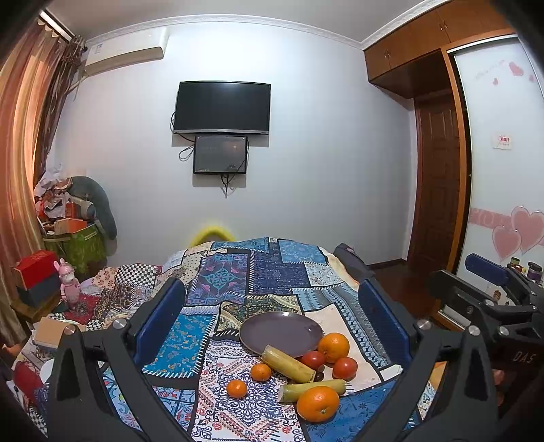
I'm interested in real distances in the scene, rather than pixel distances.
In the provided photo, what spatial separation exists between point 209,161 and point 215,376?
4.505ft

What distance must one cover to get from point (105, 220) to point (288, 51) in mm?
2100

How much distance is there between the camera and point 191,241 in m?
1.570

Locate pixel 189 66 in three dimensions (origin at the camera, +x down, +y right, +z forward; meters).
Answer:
(-1.260, -0.686, 1.279)

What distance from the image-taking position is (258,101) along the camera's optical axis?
142.1 centimetres

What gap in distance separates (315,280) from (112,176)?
1.660 metres

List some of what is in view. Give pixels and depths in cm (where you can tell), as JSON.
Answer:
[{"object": "pink toy", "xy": [69, 284]}, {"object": "cloth", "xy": [234, 278], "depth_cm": 68.8}, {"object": "purple plate", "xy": [272, 327], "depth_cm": 47.2}, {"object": "wardrobe", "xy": [499, 170]}]

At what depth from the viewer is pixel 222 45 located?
1.294 meters

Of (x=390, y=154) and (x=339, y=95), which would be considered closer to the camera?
(x=339, y=95)

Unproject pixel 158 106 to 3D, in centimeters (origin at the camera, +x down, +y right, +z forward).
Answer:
(-89.3, -90.4, 129.9)

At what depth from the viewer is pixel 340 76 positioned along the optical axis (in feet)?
5.207

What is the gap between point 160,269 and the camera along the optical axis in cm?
93.7

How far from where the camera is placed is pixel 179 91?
4.108 ft

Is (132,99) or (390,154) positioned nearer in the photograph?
(132,99)

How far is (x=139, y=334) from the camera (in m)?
0.063

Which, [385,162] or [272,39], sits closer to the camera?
[272,39]

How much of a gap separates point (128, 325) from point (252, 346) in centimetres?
38.4

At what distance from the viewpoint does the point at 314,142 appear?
1660mm
